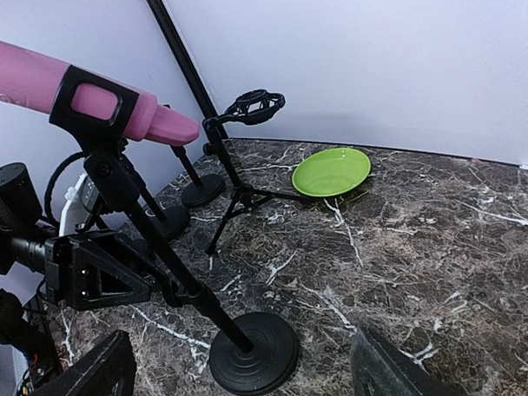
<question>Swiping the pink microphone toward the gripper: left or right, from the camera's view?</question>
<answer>right</answer>
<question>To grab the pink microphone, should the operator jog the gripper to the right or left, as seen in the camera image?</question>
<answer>left</answer>
